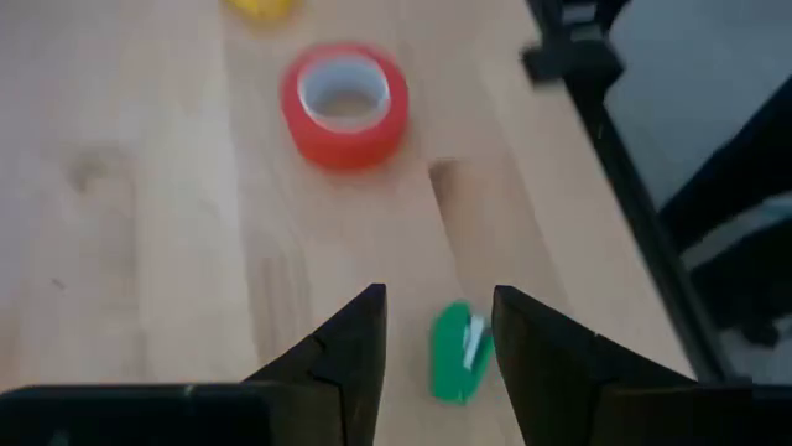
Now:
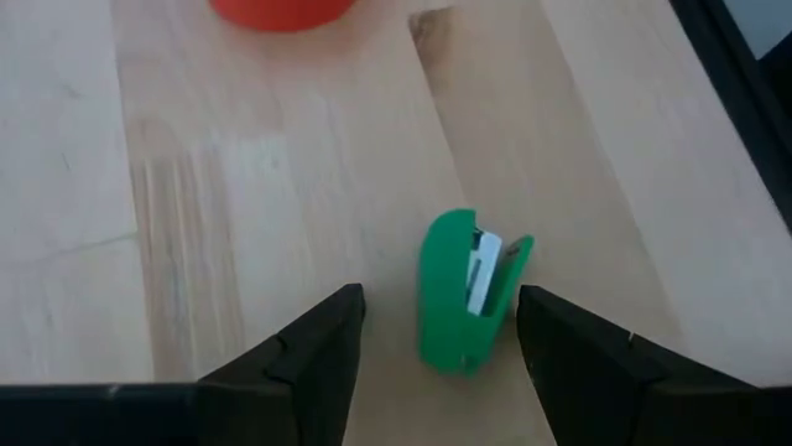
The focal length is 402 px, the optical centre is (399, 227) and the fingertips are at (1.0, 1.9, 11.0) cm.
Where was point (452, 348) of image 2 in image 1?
[452, 387]
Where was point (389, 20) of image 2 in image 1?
[415, 167]
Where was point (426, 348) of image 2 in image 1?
[435, 388]
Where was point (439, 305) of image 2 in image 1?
[445, 360]
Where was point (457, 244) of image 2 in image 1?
[457, 322]
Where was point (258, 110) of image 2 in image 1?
[327, 225]
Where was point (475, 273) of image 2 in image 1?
[468, 340]
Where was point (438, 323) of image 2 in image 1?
[443, 372]
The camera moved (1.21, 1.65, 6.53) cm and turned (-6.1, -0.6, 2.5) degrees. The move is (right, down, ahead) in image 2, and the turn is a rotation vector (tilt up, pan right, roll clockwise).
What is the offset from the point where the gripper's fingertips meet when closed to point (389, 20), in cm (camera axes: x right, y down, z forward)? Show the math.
In image 1: (415, 167)
Lens distortion: small
Corrected for the turn = (415, 167) rotated by (6.1, 0.6, -2.5) degrees = (416, 122)
Parallax in y = 122 - 20 = 102 px
Pixels from centre = 122 - 227 = -105 px
Depth = (focal length * move down - pixels from centre * move ahead) / parallax = (402 * 1.65 - (-105) * 6.53) / 102 = (663.3 - (-685.65)) / 102 = 1348.95 / 102 = 13.2 cm
Right of the camera = (x - centre x) * depth / focal length = (389 - 399) * 13.2 / 402 = -0.3 cm
Down from the camera = (y - centre y) * depth / focal length = (20 - 227) * 13.2 / 402 = -6.8 cm
From the fingertips = (right, down, depth) - fingertips = (-0.3, -6.8, 13.2) - (1.0, 1.9, 11.0) = (-1.3, -8.7, 2.2) cm
Between the fingers? no
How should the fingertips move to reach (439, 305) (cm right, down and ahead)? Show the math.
In image 1: (445, 360)
Lens distortion: small, but the shift is too small to rely on once the turn is undone
Depth ~ 9.5 cm
Right of the camera = (x - centre x) * depth / focal length = (439 - 399) * 9.5 / 402 = 0.9 cm
Down from the camera = (y - centre y) * depth / focal length = (305 - 227) * 9.5 / 402 = 1.8 cm
From the fingertips = (right, down, depth) - fingertips = (0.9, 1.8, 9.5) - (1.0, 1.9, 11.0) = (-0.1, -0.1, -1.5) cm
Between the fingers? yes
